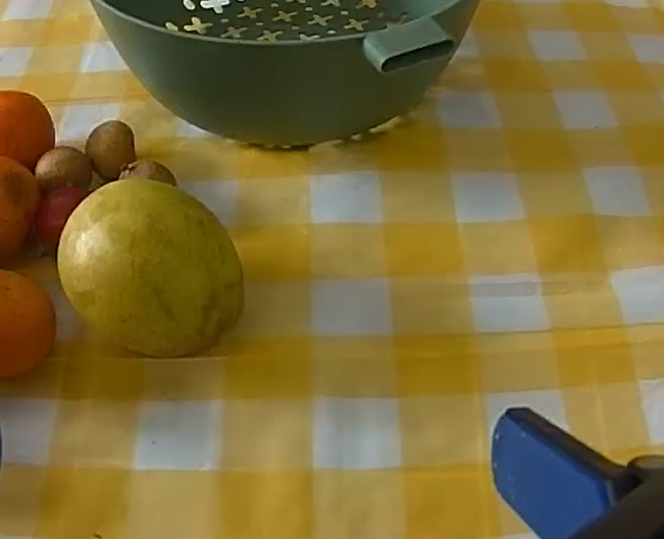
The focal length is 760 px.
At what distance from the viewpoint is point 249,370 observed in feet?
0.913

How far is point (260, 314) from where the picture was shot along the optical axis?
293 millimetres

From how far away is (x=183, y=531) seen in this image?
0.241m

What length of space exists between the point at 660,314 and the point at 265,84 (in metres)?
0.184

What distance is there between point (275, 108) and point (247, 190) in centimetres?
4.4

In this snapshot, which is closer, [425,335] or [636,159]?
[425,335]

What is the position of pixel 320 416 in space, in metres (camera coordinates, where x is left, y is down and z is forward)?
(0.004, 0.052, 0.268)

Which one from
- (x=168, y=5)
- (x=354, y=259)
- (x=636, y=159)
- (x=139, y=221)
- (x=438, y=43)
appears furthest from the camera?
(x=168, y=5)

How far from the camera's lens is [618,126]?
360 millimetres

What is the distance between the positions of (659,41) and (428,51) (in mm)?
213

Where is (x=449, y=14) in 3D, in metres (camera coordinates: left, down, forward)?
(-0.047, -0.098, 0.285)

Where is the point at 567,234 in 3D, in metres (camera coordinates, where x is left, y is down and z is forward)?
(-0.101, -0.014, 0.317)

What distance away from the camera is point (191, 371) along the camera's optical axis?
0.278 meters

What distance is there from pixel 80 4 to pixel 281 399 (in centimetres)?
29.0

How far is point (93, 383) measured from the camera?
0.898 feet

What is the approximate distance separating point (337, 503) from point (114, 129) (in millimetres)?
188

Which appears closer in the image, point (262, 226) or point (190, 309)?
point (190, 309)

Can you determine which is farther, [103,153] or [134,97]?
[134,97]

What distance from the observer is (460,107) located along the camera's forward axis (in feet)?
1.201

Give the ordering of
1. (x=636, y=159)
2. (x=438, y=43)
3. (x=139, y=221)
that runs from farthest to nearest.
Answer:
(x=636, y=159), (x=438, y=43), (x=139, y=221)

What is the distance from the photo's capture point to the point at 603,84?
379mm

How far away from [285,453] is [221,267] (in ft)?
0.223

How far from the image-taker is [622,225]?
0.321 m
